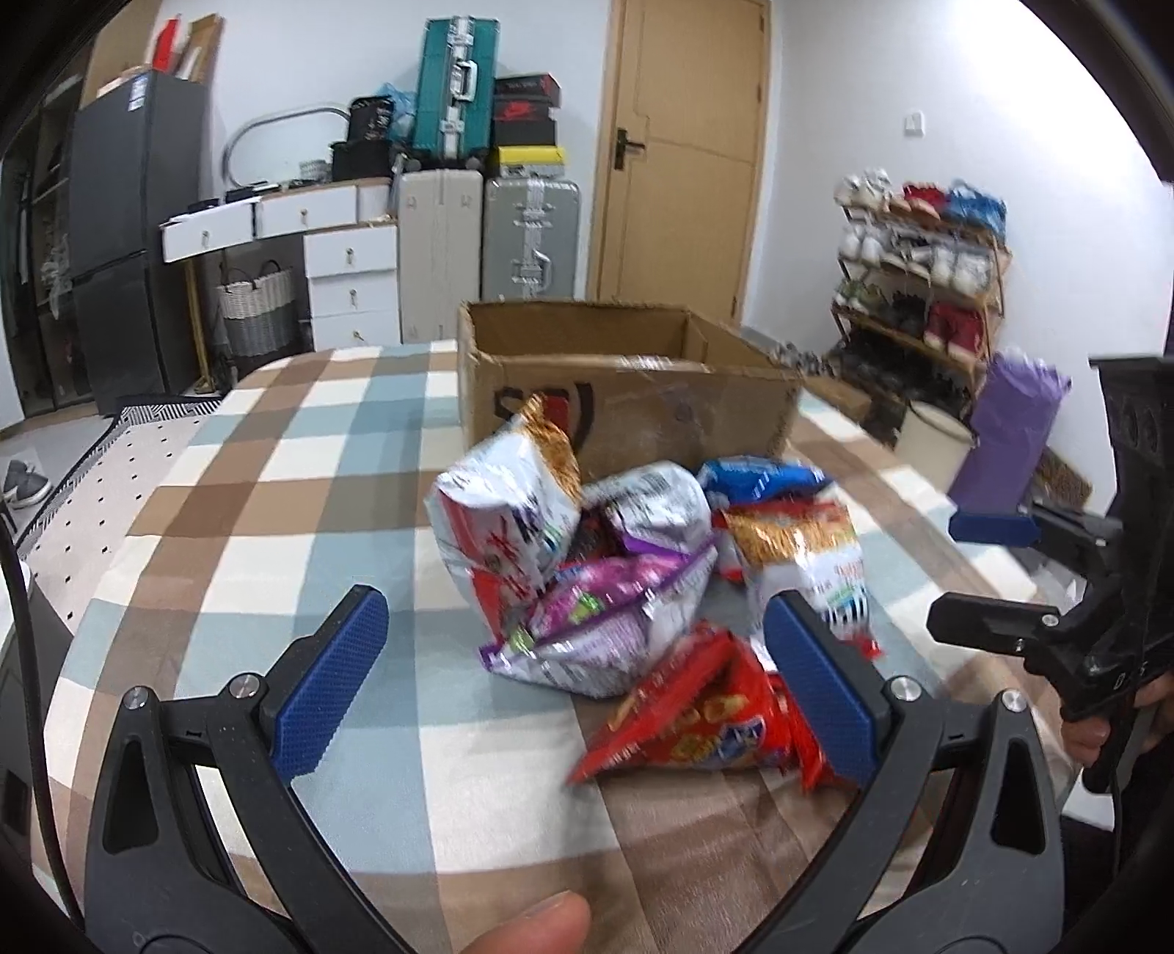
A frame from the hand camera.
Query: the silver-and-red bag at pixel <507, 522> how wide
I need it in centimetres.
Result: 7.4 centimetres.
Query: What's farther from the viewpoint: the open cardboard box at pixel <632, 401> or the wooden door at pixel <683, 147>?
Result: The wooden door.
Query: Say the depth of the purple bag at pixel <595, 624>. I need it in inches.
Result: 6.0 inches.
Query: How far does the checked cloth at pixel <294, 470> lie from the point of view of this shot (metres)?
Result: 0.322 metres.
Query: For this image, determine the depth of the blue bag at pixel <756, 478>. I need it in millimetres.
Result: 215 millimetres.
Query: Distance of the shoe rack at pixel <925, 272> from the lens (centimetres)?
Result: 114.3 centimetres.
